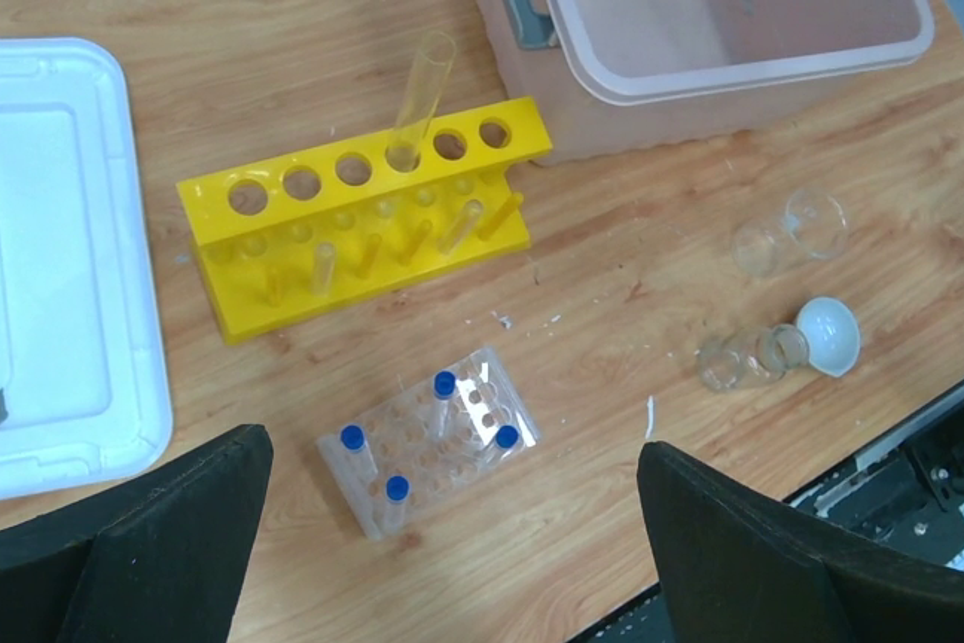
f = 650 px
If the image were rotated a full 360 degrees, which side would the yellow tube rack near (x=299, y=207) be on, right or left? Answer: left
With x growing to the right, is centre_x minus the yellow tube rack near (x=299, y=207)'s x less than zero? Answer: no
